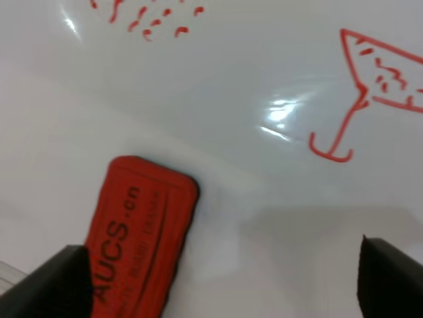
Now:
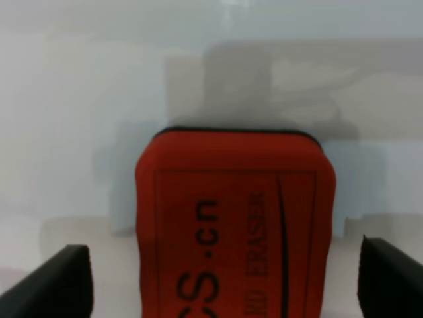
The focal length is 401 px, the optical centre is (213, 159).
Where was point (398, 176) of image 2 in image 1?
[240, 212]
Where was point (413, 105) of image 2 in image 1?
[254, 176]
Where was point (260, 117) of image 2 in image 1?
[179, 158]
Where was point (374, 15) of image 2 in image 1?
[244, 126]
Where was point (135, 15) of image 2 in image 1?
[136, 92]
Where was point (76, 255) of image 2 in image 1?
on the gripper
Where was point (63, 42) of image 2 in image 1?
[99, 93]
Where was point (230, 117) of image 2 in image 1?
[165, 153]
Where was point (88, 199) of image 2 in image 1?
[80, 173]
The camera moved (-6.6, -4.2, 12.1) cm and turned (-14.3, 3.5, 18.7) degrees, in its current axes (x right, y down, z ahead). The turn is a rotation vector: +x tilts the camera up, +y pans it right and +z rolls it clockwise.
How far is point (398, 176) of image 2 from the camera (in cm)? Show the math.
In image 1: (240, 212)
Lens distortion: small
With the camera's turn undone = (240, 212) rotated by (14.3, -3.5, -18.7) degrees = (215, 106)
Parallax in x = 215 − 398 = -183 px
Pixels from centre = 215 − 213 = 2 px
Depth = (focal length × move right − pixels from centre × move ahead) ÷ parallax = (401 × (-6.6) − 2 × 12.1) ÷ (-183) = (-2646.6 − 24.2) ÷ (-183) = -2670.8 ÷ (-183) = 14.6 cm
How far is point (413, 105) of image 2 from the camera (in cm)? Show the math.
In image 1: (254, 176)
Lens distortion: small
With the camera's turn undone = (254, 176) rotated by (14.3, -3.5, -18.7) degrees = (217, 66)
Parallax in x = 217 − 413 = -196 px
Pixels from centre = 217 − 213 = 4 px
Depth = (focal length × move right − pixels from centre × move ahead) ÷ parallax = (401 × (-6.6) − 4 × 12.1) ÷ (-196) = (-2646.6 − 48.4) ÷ (-196) = -2695 ÷ (-196) = 13.8 cm
